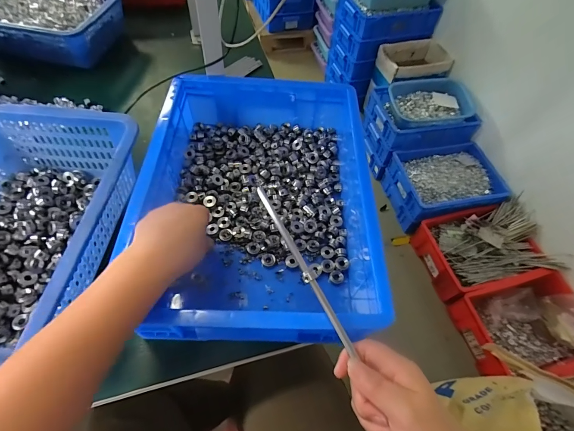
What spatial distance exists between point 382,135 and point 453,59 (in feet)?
2.259

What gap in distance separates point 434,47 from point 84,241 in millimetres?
1909

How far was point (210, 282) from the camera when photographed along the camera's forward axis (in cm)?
44.7

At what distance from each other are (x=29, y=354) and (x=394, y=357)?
0.299 m

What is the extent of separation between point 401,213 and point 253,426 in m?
1.159

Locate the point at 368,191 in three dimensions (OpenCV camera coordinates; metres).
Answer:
(0.109, -0.032, 0.424)

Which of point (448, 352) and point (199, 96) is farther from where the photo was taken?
point (448, 352)

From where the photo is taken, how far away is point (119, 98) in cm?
65.5

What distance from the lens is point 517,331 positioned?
1188 millimetres

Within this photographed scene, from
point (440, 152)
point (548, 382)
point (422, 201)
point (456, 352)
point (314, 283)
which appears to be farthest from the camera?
point (440, 152)

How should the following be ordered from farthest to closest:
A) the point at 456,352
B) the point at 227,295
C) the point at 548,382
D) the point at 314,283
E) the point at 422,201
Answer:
the point at 422,201 → the point at 456,352 → the point at 548,382 → the point at 227,295 → the point at 314,283

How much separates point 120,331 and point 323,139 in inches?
17.51

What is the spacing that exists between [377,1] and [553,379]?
5.296 feet

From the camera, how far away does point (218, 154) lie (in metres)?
0.553

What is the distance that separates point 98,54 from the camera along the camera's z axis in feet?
2.280

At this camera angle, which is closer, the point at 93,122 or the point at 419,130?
the point at 93,122

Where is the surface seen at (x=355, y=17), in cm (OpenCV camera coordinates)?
(34.6, -99.5, 159.3)

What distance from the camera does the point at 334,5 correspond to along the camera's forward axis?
1781 mm

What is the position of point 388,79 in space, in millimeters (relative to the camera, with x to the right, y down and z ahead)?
(505, -677, 1581)

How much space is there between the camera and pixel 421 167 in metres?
1.457

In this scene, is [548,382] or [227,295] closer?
[227,295]

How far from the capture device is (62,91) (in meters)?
0.652

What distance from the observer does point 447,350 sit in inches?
47.37
